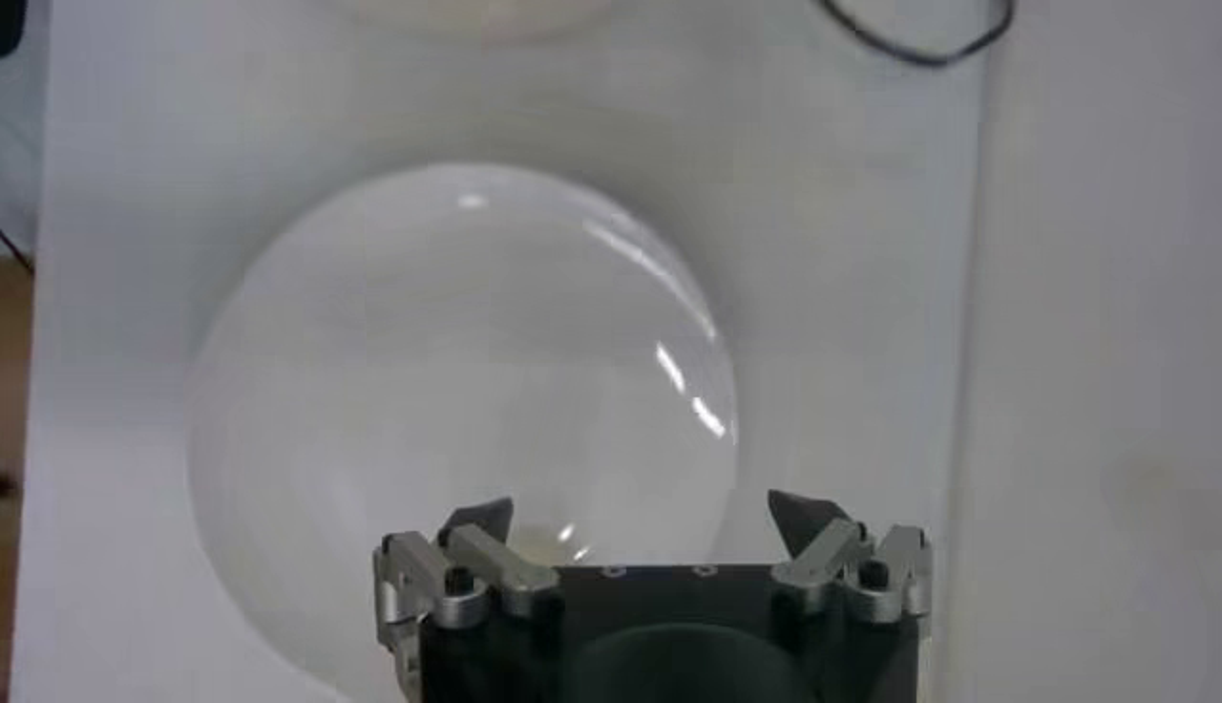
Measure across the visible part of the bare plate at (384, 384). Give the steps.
True size: about 31.0 cm
Opposite edges: (198, 526), (703, 292)
Apparent size = sqrt((703 - 198)^2 + (526 - 292)^2) = 557 px
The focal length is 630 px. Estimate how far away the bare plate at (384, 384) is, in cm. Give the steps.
Depth = focal length * true size / apparent size = 630 * 31.0 / 557 = 35.1 cm
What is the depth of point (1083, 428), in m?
0.407
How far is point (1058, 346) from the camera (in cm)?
42.7
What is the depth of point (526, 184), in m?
0.360
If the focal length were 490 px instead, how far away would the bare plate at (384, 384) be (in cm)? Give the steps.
Depth = focal length * true size / apparent size = 490 * 31.0 / 557 = 27.3 cm
